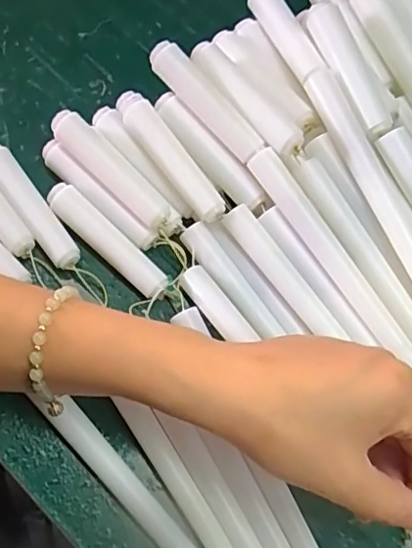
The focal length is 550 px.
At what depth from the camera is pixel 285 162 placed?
32.3 centimetres

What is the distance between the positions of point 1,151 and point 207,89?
0.130m

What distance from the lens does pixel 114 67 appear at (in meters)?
0.386

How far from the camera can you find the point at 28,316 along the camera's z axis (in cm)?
22.6

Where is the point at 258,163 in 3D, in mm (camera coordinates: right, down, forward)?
(27, -62, 323)

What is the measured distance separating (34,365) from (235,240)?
0.150 metres

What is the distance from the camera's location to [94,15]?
39.7cm

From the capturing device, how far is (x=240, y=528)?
0.275 metres

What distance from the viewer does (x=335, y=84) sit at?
1.102ft

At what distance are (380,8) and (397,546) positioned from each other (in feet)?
1.012

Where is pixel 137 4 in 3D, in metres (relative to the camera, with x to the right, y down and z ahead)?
(-0.053, -0.193, 0.401)

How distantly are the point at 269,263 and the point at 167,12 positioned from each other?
0.689 ft

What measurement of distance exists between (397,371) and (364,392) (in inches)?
0.68

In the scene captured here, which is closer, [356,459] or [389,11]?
[356,459]

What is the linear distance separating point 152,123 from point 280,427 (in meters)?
0.198

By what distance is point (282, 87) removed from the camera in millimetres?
342

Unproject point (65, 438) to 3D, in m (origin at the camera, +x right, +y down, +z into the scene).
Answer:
(-0.078, 0.090, 0.284)

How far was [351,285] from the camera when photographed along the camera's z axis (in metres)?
0.317

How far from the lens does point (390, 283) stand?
311 millimetres
